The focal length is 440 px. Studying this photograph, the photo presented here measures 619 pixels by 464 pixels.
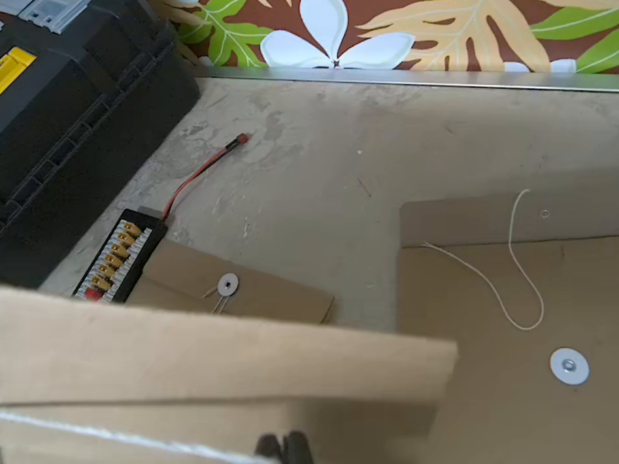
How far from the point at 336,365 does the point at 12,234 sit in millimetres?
536

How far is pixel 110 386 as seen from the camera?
100 millimetres

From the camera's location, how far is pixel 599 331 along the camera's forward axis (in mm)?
348

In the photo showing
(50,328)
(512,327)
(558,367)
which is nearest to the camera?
(50,328)

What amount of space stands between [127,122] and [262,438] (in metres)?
0.54

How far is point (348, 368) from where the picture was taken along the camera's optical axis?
3.53 inches

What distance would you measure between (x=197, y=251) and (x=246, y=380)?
42.3 centimetres

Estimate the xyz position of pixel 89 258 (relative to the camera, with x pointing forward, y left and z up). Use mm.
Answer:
(553, 288, -31)

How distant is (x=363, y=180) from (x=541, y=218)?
0.17m

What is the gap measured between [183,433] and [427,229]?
0.35m

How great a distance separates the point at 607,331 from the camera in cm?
34.7

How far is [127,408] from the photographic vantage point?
10.3 cm

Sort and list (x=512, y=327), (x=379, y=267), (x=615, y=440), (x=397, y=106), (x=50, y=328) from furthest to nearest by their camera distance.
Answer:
(x=397, y=106) > (x=379, y=267) > (x=512, y=327) > (x=615, y=440) > (x=50, y=328)

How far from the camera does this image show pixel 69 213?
0.54m

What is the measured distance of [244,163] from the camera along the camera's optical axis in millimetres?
548

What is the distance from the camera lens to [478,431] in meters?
0.34

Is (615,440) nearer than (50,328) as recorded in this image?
No

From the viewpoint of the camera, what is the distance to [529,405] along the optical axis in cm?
34.0

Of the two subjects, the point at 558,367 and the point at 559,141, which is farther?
the point at 559,141

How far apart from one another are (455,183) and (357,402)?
0.38 m

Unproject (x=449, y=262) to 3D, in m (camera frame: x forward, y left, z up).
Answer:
(0.407, -0.123, -0.024)

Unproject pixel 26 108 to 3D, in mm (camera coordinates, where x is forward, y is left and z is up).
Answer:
(457, 314, 128)

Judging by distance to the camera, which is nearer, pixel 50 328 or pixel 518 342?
pixel 50 328
